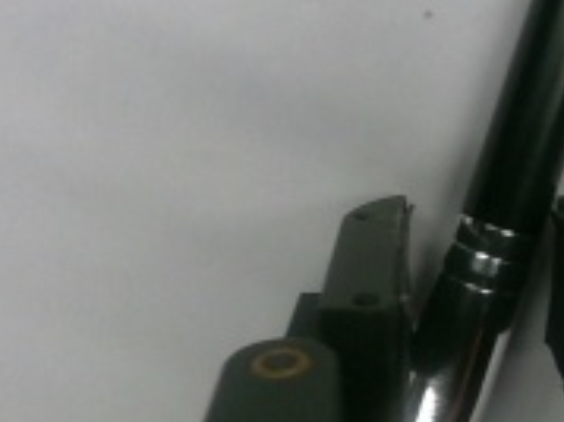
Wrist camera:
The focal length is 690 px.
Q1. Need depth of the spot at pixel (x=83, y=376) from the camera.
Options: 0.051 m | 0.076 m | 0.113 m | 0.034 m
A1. 0.113 m

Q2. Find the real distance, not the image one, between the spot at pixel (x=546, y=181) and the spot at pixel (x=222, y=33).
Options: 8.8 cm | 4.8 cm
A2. 4.8 cm

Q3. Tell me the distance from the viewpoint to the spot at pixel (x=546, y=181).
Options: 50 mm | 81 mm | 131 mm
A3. 81 mm

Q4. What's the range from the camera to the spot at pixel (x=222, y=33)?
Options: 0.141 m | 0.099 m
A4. 0.099 m

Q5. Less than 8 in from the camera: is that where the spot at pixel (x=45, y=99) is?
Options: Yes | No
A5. Yes

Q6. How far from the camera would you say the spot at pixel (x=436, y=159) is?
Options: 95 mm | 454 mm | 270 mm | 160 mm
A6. 95 mm

